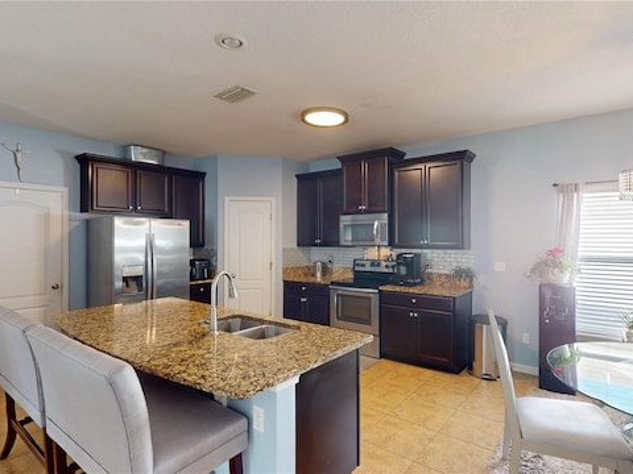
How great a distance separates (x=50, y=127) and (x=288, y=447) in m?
4.10

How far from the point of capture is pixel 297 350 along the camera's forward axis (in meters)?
1.69

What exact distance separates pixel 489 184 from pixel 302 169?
2786mm

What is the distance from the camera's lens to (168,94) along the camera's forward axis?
3018mm

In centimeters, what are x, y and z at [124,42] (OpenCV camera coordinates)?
(-115, -117, 223)

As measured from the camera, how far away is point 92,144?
4406 millimetres

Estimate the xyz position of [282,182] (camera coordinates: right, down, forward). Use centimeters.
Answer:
(-48, -81, 532)

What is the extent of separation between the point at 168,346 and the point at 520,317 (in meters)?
3.50

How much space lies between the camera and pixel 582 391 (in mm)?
1743

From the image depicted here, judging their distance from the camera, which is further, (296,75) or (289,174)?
(289,174)

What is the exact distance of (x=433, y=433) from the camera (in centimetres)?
255

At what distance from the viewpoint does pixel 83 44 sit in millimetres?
2260

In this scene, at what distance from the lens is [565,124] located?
347 cm

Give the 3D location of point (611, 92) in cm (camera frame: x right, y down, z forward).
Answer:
(239, -117, 279)

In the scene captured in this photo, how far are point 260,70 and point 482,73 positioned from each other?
5.14 ft

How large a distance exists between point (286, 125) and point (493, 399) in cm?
325

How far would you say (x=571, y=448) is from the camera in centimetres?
167

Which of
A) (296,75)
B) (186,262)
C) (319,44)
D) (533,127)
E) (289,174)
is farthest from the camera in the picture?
(289,174)

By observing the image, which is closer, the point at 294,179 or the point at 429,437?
the point at 429,437

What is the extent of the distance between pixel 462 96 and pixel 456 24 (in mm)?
1094

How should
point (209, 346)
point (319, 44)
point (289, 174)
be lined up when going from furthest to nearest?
point (289, 174) → point (319, 44) → point (209, 346)

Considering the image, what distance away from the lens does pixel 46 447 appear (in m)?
1.90

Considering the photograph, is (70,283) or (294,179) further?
(294,179)
